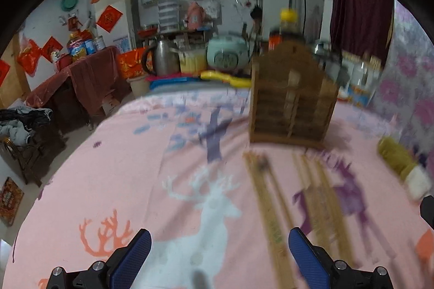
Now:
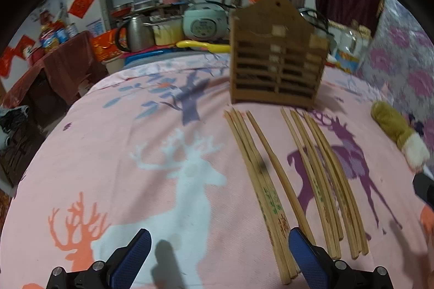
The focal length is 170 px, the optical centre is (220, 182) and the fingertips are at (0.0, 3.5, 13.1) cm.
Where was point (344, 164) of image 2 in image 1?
[342, 203]
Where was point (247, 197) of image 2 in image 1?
[256, 228]
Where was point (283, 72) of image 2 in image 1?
[296, 118]
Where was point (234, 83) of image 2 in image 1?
[253, 127]
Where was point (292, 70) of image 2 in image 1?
[304, 115]
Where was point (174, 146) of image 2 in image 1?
[200, 182]
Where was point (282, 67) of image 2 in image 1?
[295, 113]
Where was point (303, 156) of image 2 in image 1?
[306, 196]
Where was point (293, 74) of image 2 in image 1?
[304, 119]
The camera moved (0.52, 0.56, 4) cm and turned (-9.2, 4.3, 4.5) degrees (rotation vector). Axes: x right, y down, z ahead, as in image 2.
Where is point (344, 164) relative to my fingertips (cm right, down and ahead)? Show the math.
Same point in image 1: (342, 203)
Lens distortion: large, but it mostly cancels out here
Without the rotation = (342, 203) rotated by (9.2, -4.3, -4.5) degrees = (324, 167)
Disparity in x = 324 - 344 = -20 px
Pixels from centre = 324 - 220 = 104 px
Depth = (focal length · move right - pixels from centre · move ahead) / disparity = (170 · 0.52 - 104 · 4) / (-20) = (88.4 - 416) / (-20) = -327.6 / (-20) = 16.4 cm
Right of the camera ≈ 14.9 cm
Down from the camera ≈ -2.1 cm
From the fingertips = (right, down, depth) - fingertips = (14.9, -2.1, 16.4) - (0.0, 3.5, 13.1) = (14.9, -5.6, 3.3) cm
Between the fingers? no
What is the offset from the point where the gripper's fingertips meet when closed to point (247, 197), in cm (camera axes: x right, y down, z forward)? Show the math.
Same point in image 1: (256, 228)
Lens distortion: small
Without the rotation = (256, 228) rotated by (9.2, -4.3, -4.5) degrees = (244, 197)
Disparity in x = 244 - 247 = -3 px, too small to triangulate
Depth ≈ 14.6 cm
Right of the camera = (x - centre x) · depth / focal length = (247 - 220) · 14.6 / 170 = 2.3 cm
Down from the camera = (y - centre y) · depth / focal length = (197 - 182) · 14.6 / 170 = 1.3 cm
From the fingertips = (right, down, depth) - fingertips = (2.3, 1.3, 14.6) - (0.0, 3.5, 13.1) = (2.3, -2.2, 1.5) cm
Between the fingers? no
